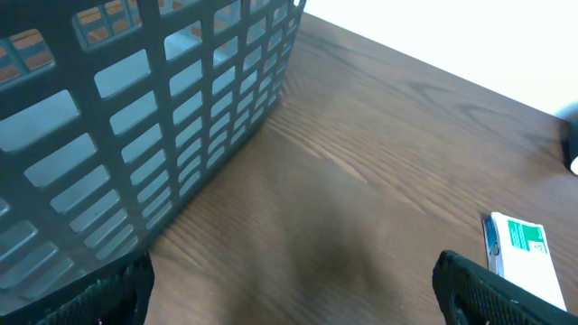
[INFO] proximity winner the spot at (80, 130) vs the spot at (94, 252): the spot at (80, 130)
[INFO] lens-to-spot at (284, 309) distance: 25 centimetres
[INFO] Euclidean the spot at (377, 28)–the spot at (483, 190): 36 centimetres
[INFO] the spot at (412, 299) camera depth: 27 centimetres
